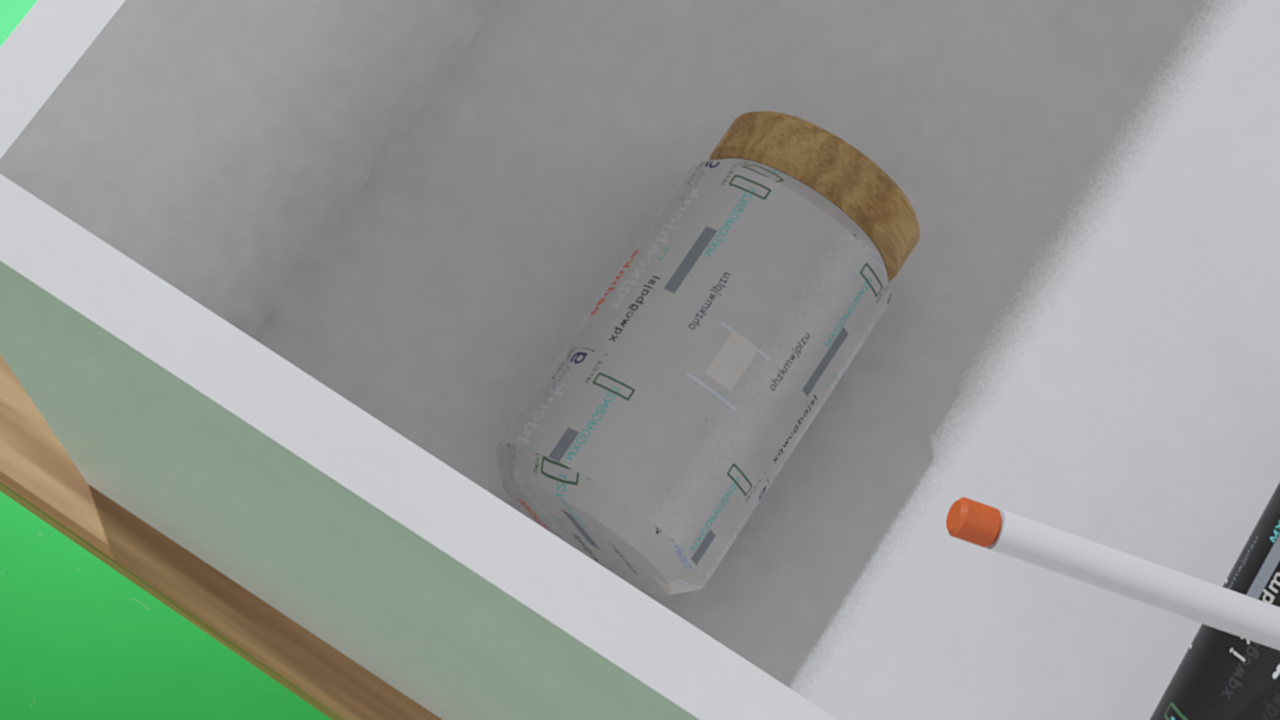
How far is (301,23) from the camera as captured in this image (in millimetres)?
541

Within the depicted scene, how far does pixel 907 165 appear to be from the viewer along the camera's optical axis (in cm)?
67.6

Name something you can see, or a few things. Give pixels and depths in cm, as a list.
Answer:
- jar (710, 352): 59.5 cm

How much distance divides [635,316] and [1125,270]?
0.490ft

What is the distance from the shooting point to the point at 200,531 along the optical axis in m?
0.590

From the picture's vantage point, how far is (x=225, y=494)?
513mm

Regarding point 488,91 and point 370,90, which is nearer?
point 370,90

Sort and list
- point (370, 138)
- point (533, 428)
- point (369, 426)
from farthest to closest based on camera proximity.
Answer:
point (370, 138), point (533, 428), point (369, 426)

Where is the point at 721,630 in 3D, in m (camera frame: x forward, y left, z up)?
(0.638, -0.021, -0.069)

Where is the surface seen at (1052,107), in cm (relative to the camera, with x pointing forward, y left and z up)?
(68.4, -11.3, 6.9)

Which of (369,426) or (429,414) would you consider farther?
(429,414)

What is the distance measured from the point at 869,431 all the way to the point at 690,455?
81 mm

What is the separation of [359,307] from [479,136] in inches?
2.26

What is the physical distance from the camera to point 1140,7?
0.693 m

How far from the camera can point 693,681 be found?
1.363 ft

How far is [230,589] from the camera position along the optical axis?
63.7 cm

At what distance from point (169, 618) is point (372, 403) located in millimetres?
714

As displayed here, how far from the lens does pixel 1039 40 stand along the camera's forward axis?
689 mm
